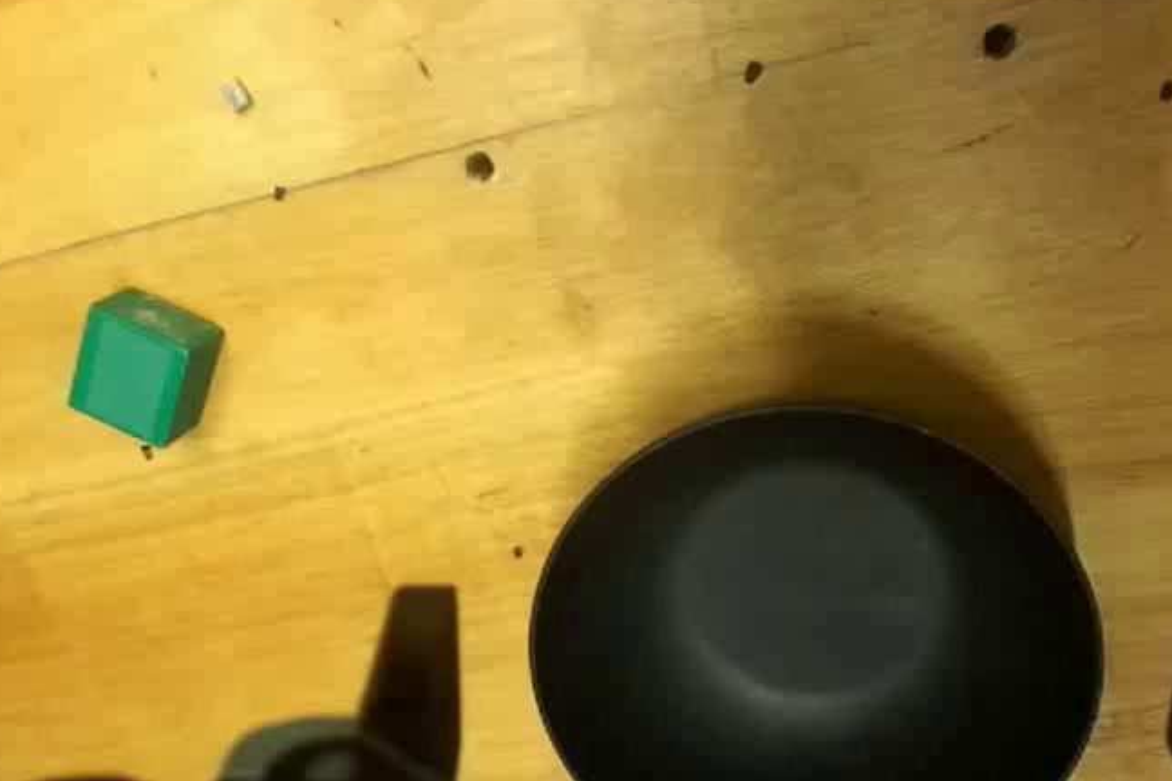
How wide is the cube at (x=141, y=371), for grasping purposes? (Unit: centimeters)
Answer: 4.3 cm
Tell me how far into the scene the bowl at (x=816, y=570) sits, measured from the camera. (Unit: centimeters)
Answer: 43.5 cm
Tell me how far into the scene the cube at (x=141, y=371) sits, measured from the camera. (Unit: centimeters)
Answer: 43.1 cm
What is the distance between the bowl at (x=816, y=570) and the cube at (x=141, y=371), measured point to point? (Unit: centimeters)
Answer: 22.9 cm
